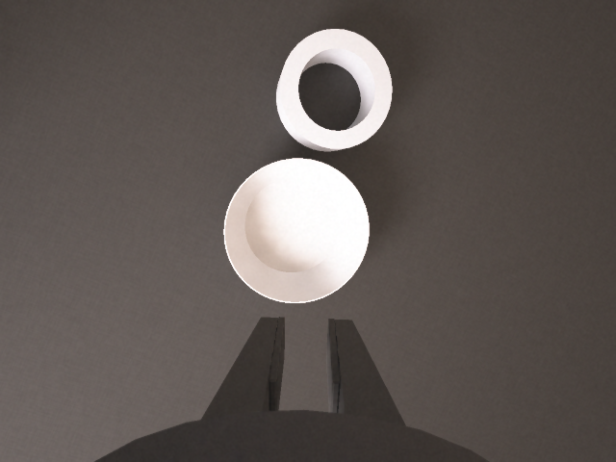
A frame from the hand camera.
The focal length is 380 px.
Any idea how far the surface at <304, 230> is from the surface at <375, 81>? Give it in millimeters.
171
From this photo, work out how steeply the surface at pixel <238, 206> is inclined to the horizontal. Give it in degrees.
67
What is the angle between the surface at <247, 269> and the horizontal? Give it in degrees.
69
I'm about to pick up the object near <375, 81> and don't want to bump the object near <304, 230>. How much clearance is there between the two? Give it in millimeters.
15
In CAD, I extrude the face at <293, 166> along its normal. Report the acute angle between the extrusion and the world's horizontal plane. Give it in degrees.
20
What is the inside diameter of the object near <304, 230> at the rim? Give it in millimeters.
143
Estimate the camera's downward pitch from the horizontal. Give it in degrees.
77
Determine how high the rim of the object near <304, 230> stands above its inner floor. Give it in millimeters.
47
